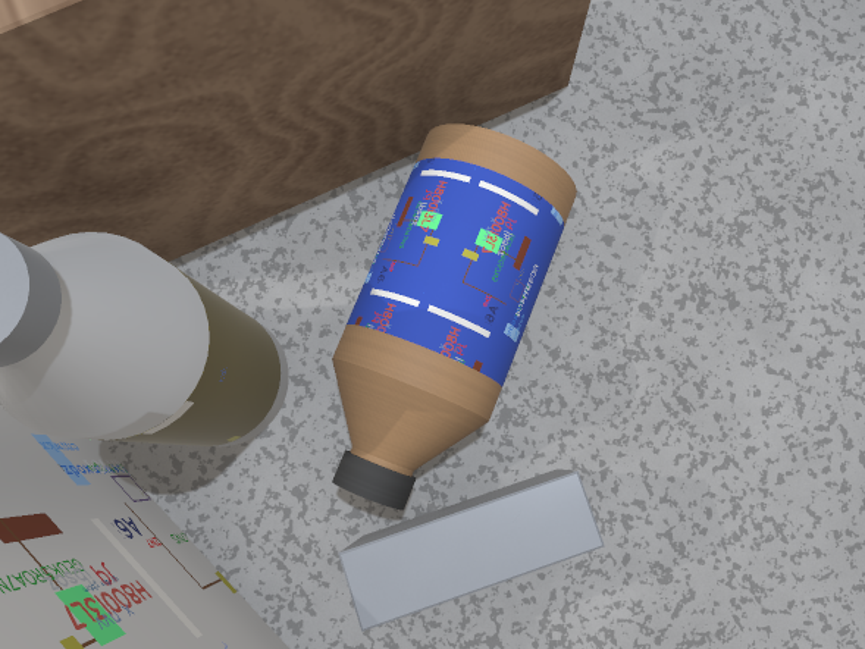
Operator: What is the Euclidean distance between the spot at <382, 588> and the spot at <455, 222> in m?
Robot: 0.132 meters.
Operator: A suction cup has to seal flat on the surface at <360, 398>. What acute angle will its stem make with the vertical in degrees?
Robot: 47°.
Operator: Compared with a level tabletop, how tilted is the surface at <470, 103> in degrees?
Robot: 90°.
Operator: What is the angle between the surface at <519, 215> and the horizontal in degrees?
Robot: 29°.
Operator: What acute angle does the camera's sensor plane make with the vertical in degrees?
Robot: 79°.
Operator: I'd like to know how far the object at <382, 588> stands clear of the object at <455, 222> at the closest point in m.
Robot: 0.006 meters.
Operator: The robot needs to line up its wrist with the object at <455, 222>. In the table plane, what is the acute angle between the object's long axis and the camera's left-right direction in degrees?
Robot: 68°.
